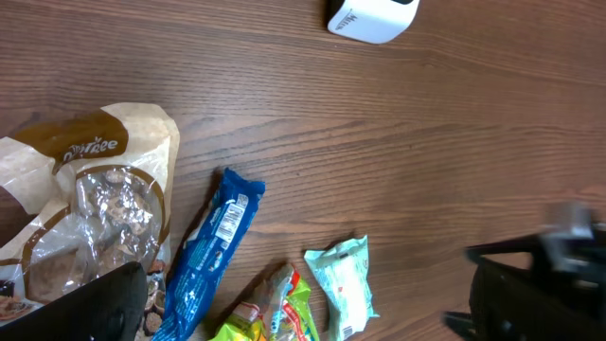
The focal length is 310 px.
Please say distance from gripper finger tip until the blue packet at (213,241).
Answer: ~218 millimetres
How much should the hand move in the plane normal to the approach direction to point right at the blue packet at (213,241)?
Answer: left by 86 millimetres, down by 116 millimetres
